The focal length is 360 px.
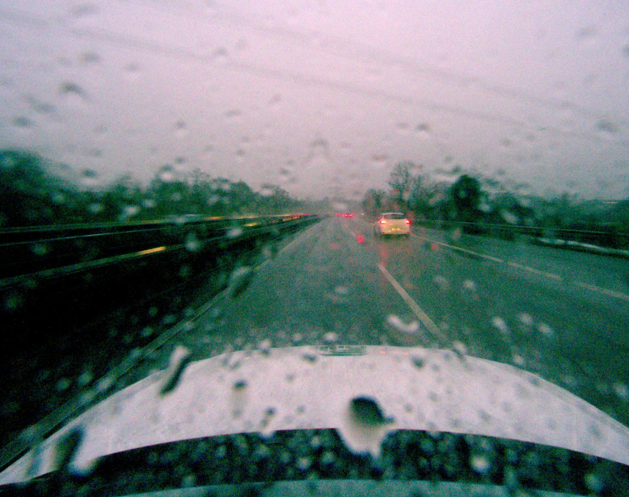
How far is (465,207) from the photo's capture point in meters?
34.9

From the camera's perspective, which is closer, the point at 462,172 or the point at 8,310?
the point at 8,310

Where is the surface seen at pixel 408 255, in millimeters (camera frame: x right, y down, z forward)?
(5030, 319, 19251)

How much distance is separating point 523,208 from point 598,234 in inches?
253

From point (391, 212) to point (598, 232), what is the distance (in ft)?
30.4

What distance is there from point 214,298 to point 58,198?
28164 mm

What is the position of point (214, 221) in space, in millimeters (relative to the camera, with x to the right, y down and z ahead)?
(-3784, -1068, 14057)

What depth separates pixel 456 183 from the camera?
115 feet

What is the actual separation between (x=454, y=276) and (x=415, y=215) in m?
11.5

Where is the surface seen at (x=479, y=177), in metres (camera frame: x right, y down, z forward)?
(15.56, -6.56, 32.92)

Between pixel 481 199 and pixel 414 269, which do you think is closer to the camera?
pixel 414 269

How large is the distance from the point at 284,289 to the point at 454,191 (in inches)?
1273

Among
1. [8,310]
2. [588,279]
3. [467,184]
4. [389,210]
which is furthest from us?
[467,184]

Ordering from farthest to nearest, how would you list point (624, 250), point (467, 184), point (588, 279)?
point (467, 184)
point (624, 250)
point (588, 279)

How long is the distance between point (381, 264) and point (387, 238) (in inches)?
368

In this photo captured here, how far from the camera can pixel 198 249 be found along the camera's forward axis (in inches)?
374

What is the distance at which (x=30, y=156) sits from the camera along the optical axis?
25.7 m

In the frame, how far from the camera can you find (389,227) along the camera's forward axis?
63.1 ft

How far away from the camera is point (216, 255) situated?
438 inches

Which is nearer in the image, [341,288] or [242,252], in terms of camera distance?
[341,288]

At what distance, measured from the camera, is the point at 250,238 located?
16787mm

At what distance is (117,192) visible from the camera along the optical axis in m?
36.2

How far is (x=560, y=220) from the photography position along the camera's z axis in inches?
1328
